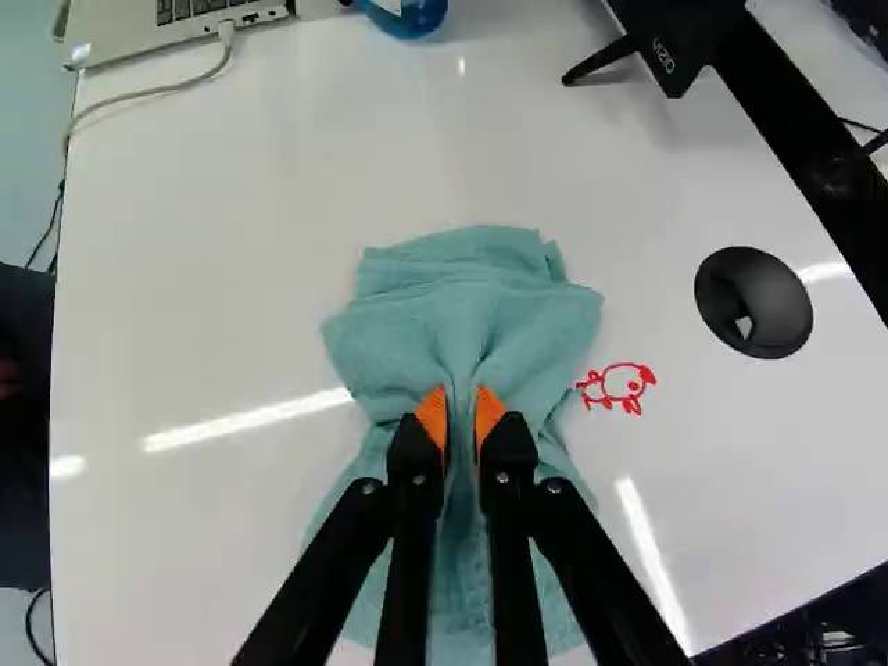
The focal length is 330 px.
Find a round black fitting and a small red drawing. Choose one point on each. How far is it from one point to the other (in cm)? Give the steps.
Round black fitting: at (755, 301), depth ~ 24.1 cm
Small red drawing: at (615, 386), depth ~ 22.2 cm
Difference across the image ~ 12.8 cm
Depth difference = 24.1 - 22.2 = 1.9 cm
Total distance = sqrt(difference across the image**2 + depth difference**2) = sqrt(12.8**2 + 1.9**2) = 12.9 cm
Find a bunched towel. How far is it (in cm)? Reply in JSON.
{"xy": [472, 299], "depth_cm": 20.5}
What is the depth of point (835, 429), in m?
0.22
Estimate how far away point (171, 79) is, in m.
0.29
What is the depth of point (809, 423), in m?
0.22
